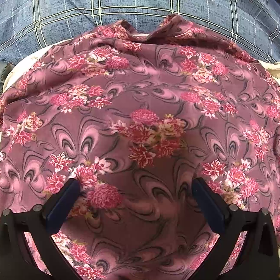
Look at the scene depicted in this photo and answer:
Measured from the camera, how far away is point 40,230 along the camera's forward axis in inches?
1.65

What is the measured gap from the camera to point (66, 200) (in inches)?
3.16

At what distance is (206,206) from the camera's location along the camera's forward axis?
77mm

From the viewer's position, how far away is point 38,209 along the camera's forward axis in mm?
57

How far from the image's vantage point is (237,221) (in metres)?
0.047

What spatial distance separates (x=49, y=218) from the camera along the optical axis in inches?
2.10

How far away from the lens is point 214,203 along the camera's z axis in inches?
2.74

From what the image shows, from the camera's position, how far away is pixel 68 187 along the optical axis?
0.293ft
